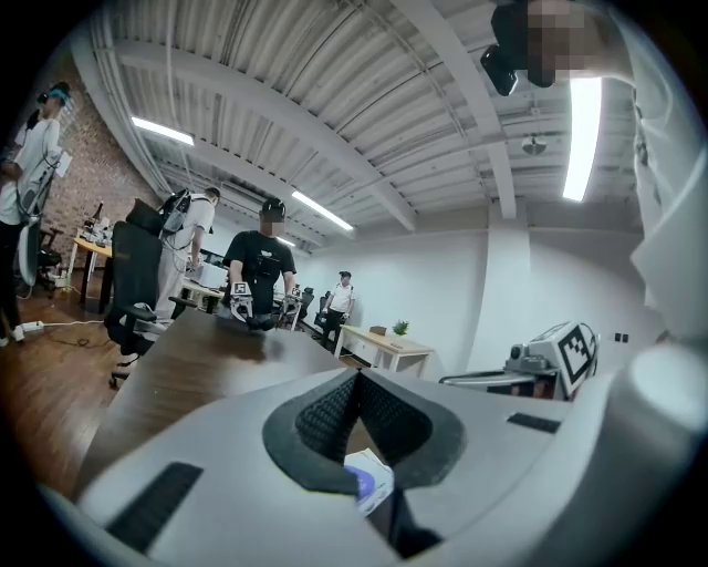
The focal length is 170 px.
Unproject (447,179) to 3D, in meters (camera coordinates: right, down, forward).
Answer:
(1.240, -1.405, 1.884)

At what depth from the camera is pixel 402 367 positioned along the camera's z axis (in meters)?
2.350

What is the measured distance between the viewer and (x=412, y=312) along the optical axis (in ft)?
8.430

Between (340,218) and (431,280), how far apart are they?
180.8 cm

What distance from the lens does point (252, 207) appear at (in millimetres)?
3429

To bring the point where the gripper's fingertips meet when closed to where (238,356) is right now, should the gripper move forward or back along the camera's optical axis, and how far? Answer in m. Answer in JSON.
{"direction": "forward", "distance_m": 0.400}

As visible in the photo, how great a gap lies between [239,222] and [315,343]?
5.373 meters

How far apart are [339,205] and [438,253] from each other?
7.141 ft

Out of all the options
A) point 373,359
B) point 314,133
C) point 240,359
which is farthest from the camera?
point 373,359

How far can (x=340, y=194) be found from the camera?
9.444ft

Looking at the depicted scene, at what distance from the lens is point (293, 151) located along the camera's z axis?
6.718 ft

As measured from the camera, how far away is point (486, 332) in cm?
158.8

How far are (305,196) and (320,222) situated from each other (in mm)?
1994

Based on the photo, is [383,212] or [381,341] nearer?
[381,341]

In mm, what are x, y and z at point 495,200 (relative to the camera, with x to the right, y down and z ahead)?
(1943, -1156, 1793)

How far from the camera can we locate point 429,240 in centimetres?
263.3

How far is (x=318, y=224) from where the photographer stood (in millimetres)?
4378

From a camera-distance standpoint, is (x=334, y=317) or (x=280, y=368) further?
(x=334, y=317)

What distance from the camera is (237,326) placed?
0.801 m

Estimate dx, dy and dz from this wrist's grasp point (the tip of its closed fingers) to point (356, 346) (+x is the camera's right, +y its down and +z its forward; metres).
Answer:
(0.013, 1.209, 3.146)

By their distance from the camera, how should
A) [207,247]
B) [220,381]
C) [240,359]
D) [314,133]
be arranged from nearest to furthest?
[220,381] < [240,359] < [314,133] < [207,247]

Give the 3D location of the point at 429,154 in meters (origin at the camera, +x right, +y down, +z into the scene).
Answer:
(0.882, -1.543, 1.606)

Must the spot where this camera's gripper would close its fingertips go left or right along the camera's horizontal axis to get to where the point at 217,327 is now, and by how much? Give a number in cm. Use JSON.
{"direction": "left", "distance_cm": 68.0}

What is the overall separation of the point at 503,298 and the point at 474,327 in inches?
21.32

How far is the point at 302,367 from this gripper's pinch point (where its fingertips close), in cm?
63.5

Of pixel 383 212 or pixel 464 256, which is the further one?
pixel 383 212

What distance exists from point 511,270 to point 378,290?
2151 millimetres
